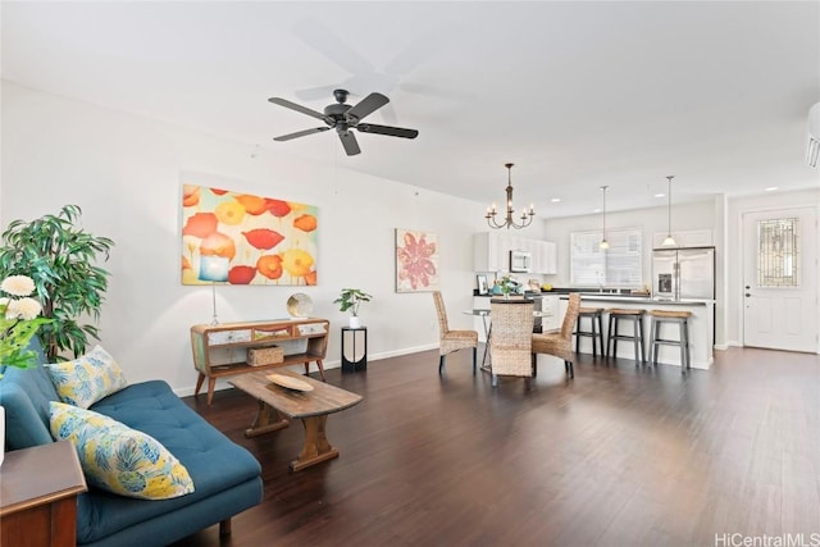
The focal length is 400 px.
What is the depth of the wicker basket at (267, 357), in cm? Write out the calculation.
Edge pixels: (247, 358), (283, 354)
True size ≈ 39.6 cm
Size in pixels = √((283 - 247)² + (358 - 354)²) = 36 px
Distance = focal length · true size / size in pixels = 400 · 39.6 / 36 = 440.0 cm
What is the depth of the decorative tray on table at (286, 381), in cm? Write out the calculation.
Edge pixels: (266, 376), (313, 389)
True size ≈ 34.6 cm
Size in pixels = √((313 - 266)² + (389 - 376)²) = 49 px
Distance = focal length · true size / size in pixels = 400 · 34.6 / 49 = 282.4 cm
